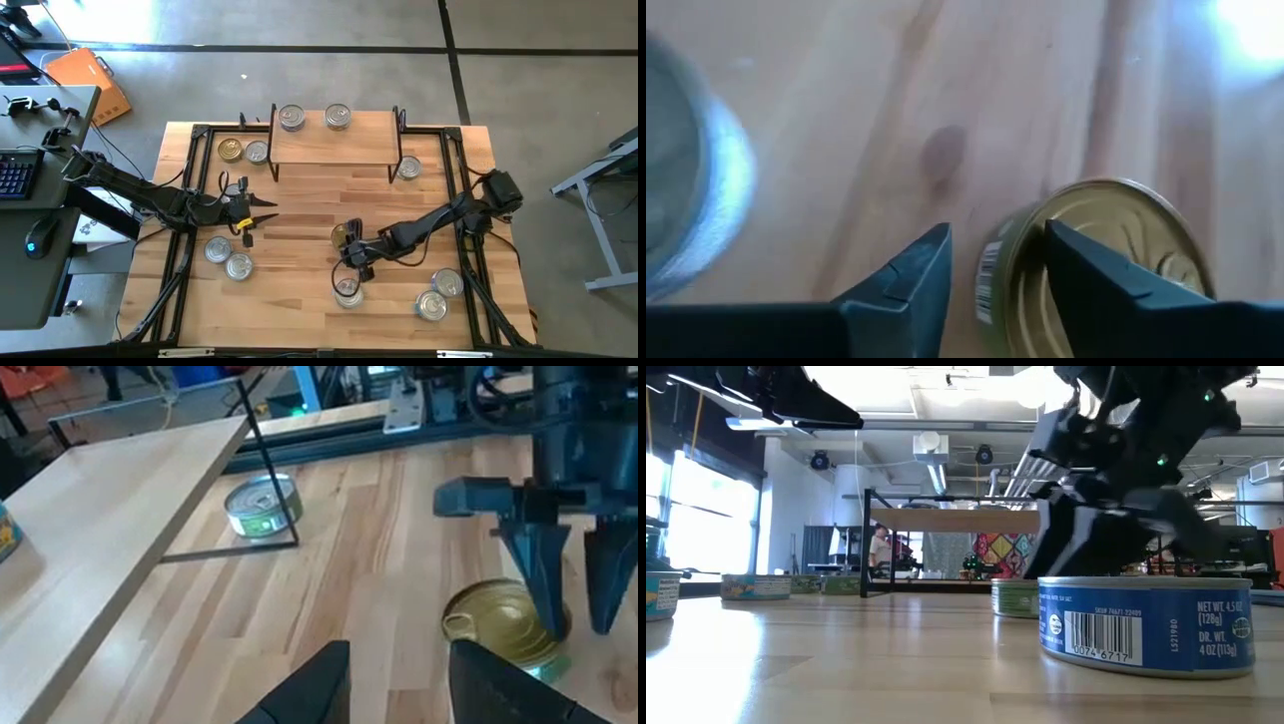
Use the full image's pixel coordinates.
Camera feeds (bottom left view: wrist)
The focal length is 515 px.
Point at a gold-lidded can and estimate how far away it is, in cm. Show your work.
Position in the image: (504, 625)
Edges: (452, 597), (556, 640)
Span in the image = √((556 − 452)² + (640 − 597)²) = 113 px
Physical span ≈ 8.2 cm
Depth = focal length × physical span / span in the image = 515 × 8.2 / 113 = 37.4 cm
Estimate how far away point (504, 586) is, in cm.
37.8
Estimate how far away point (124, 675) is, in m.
0.45
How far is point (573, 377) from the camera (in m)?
0.30
